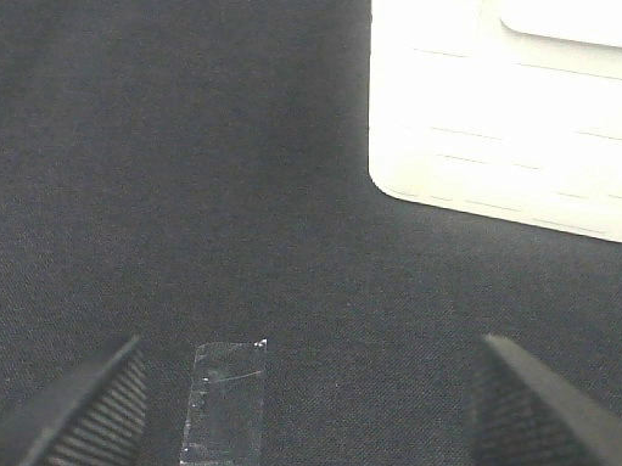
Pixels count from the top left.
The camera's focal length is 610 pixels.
Which direction and how far sideways to align the fingertips with the white bin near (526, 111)? Answer in m. Answer: right: 0.131 meters
Question for the scene: gripper goes 0.2 meters ahead in its facing direction — is the white bin still beyond it? Return a boolean. Answer: true
Compute the up-down displacement of the white bin from the gripper's pointing axis in the gripper's frame. Answer in m. Answer: up: 0.007 meters
